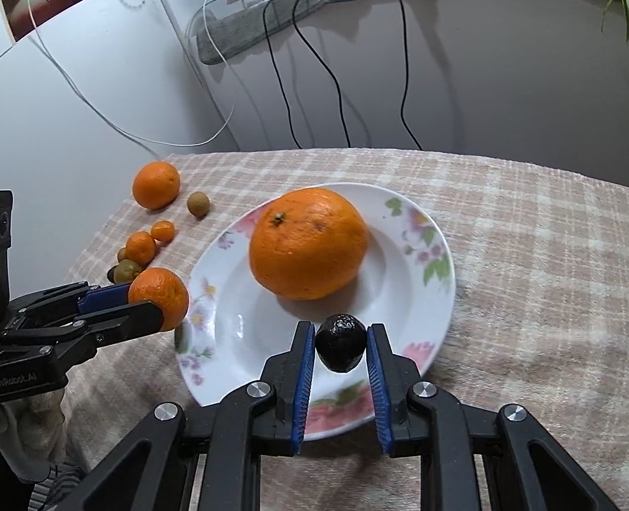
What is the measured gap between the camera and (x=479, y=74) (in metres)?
0.311

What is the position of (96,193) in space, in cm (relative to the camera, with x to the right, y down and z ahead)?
(-39.0, -10.9, 42.9)

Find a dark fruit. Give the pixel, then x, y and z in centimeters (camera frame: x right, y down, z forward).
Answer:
(340, 349), at (1.0, 3.8, 11.9)

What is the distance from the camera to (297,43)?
1.321 ft

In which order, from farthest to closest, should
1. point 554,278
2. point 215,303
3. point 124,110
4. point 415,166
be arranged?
point 124,110, point 415,166, point 215,303, point 554,278

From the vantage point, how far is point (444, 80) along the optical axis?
1.137ft

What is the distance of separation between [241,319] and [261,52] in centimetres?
46.9

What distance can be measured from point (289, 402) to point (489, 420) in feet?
0.184

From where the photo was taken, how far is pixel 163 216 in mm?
366

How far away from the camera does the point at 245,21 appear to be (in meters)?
0.392

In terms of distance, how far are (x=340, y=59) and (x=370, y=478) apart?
50.2 cm

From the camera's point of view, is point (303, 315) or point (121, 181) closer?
point (303, 315)

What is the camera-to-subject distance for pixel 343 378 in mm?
149

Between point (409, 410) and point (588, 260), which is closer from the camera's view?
point (409, 410)

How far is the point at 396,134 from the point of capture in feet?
1.519

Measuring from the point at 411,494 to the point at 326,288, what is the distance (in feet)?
0.397

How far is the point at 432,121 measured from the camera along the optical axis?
1.350ft

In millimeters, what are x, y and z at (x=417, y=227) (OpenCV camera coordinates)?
(62, -17, 176)
